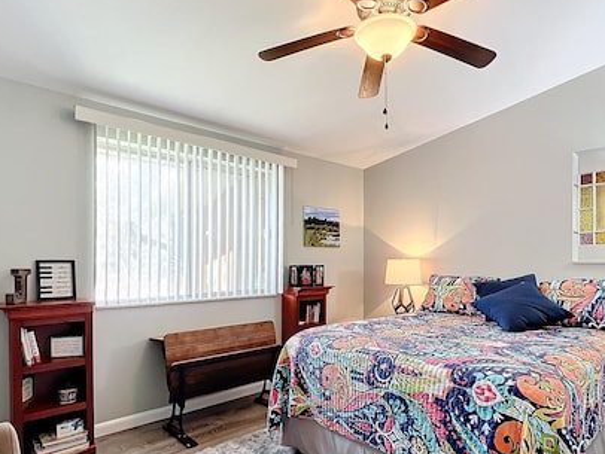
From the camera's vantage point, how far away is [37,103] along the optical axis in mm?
2968

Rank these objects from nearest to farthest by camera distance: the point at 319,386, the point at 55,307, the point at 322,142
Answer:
1. the point at 319,386
2. the point at 55,307
3. the point at 322,142

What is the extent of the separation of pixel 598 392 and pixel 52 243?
3361 mm

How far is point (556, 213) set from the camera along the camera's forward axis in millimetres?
3285

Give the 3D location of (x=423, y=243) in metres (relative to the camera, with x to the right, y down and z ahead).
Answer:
(1.34, 0.19, 4.31)

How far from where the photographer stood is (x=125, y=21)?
239 centimetres

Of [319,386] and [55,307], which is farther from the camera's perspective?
[55,307]

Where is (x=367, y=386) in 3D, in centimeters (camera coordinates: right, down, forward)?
(33, 81, 197)

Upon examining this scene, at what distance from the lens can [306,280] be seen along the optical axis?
414 cm

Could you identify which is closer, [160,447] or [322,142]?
[160,447]

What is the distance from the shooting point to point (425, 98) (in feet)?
11.3

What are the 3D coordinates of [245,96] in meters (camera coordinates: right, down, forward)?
(-0.40, -0.95, 3.21)

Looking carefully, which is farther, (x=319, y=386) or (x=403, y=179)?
(x=403, y=179)

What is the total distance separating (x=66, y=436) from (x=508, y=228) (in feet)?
12.3

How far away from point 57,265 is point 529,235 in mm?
3677

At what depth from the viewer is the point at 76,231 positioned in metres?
3.03

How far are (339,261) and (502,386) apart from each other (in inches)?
128

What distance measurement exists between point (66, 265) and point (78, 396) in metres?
0.88

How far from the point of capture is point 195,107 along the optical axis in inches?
132

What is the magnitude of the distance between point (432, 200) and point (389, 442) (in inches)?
115

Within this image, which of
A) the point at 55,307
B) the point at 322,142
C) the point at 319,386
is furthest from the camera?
the point at 322,142

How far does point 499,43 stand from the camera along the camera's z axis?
275 centimetres

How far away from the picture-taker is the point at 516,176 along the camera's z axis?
141 inches
